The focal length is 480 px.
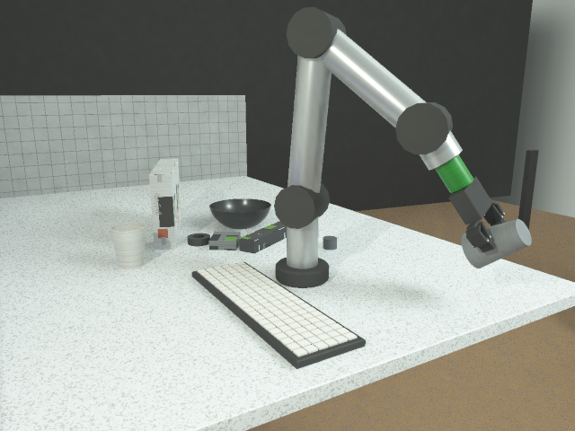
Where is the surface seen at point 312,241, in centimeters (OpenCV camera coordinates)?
(5.2, 5.6, 100.9)

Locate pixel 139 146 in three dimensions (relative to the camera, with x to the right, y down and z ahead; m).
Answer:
(-0.649, -0.302, 2.115)

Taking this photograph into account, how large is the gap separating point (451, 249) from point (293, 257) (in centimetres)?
48.1

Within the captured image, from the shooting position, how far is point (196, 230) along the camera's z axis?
1.436 meters

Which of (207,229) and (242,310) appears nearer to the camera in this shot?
(242,310)

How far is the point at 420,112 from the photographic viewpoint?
2.708 feet

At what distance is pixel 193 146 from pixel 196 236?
100.9 cm

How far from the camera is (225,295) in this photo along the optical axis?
0.933 metres

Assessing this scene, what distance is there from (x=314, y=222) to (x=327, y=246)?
0.853 feet

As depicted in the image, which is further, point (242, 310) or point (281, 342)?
point (242, 310)

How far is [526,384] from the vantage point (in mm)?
2121

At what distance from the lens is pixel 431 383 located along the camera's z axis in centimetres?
212.9

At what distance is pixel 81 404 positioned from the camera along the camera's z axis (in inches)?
24.72

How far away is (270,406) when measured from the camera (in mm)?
633

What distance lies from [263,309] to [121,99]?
149.6cm

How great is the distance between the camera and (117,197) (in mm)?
1906
